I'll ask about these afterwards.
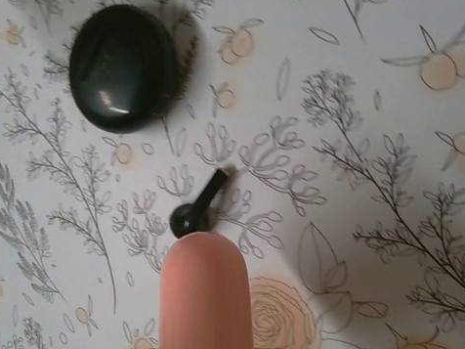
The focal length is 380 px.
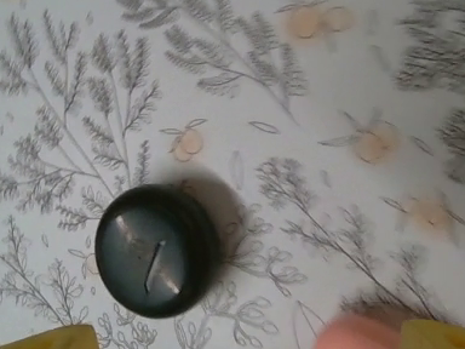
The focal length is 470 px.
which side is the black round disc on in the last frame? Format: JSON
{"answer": "left"}
